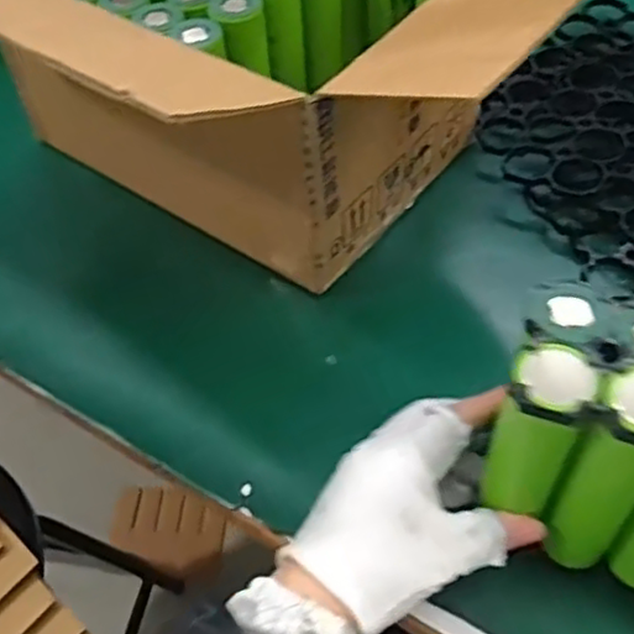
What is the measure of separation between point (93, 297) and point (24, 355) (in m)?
0.085

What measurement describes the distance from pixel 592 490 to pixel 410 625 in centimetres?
11.5

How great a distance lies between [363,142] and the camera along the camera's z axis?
45.3 cm

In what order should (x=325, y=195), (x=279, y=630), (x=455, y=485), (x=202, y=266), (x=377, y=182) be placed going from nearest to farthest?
1. (x=279, y=630)
2. (x=455, y=485)
3. (x=325, y=195)
4. (x=377, y=182)
5. (x=202, y=266)

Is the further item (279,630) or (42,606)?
(42,606)

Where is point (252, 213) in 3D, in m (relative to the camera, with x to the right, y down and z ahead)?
(-0.044, -0.070, 0.515)

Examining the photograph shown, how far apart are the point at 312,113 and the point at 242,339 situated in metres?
0.191

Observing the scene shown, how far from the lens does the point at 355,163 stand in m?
0.458

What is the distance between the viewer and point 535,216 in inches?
21.60

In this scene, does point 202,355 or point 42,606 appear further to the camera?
point 42,606

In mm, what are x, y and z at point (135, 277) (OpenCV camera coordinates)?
(-141, -30, 582)

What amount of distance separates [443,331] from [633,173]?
174 mm

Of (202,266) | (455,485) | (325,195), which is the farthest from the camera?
(202,266)

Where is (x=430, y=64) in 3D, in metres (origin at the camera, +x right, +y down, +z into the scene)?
(0.054, -0.121, 0.372)

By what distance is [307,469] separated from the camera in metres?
0.436

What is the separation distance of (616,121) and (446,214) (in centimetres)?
13.3

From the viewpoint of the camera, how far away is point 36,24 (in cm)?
38.7

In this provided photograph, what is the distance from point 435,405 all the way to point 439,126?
0.745 ft

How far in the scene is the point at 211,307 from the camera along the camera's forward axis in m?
0.569

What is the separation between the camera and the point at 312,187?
0.440m

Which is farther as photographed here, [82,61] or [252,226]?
[252,226]

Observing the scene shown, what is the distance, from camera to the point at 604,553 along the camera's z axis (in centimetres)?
37.9

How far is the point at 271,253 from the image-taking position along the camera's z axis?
52.1 cm
